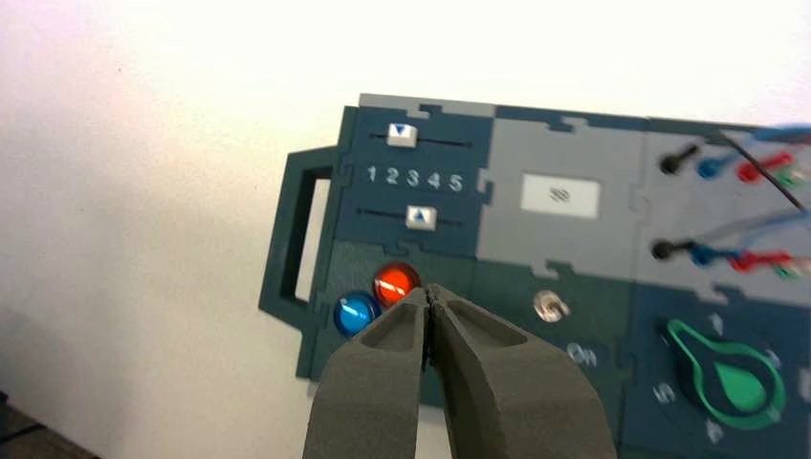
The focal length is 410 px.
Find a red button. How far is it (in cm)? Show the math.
Pixel: (395, 282)
Edge pixels: (374, 295), (413, 267)
Apparent size = √((413 - 374)² + (295 - 267)²) = 48 px
True size ≈ 3.2 cm
Depth = focal length × true size / apparent size = 410 × 3.2 / 48 = 27.3 cm
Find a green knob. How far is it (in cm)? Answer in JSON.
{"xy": [731, 377], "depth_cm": 22.1}
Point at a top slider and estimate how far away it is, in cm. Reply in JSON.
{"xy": [401, 136], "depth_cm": 28.2}
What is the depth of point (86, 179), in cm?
43.6
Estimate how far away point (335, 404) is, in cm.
7.0
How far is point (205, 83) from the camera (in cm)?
43.2
